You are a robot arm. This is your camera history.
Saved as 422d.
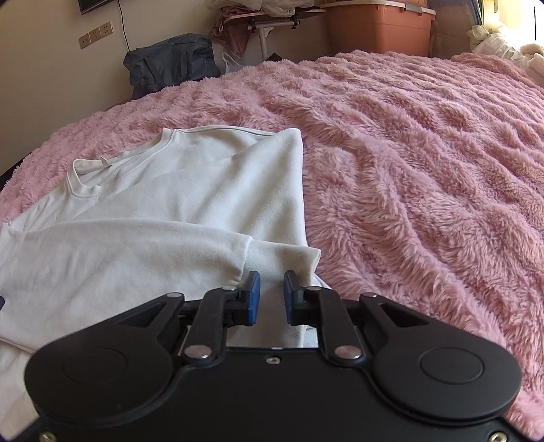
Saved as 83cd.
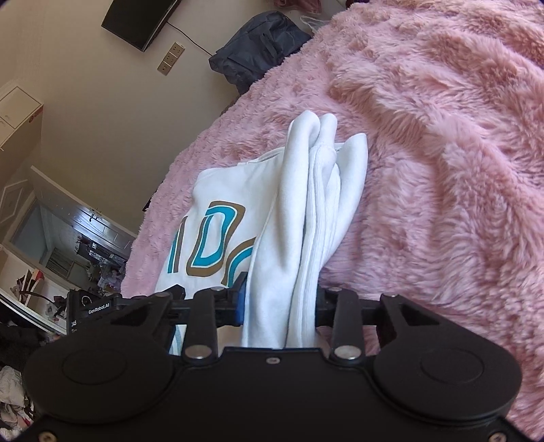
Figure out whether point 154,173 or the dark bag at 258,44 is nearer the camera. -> dark bag at 258,44
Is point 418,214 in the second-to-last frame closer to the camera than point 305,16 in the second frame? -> yes
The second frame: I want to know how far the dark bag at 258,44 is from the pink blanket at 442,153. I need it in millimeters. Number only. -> 1320
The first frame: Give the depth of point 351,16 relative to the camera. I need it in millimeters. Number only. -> 920
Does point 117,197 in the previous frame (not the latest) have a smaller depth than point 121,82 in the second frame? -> yes
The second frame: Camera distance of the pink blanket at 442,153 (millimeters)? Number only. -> 120
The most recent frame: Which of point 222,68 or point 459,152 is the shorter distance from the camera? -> point 459,152
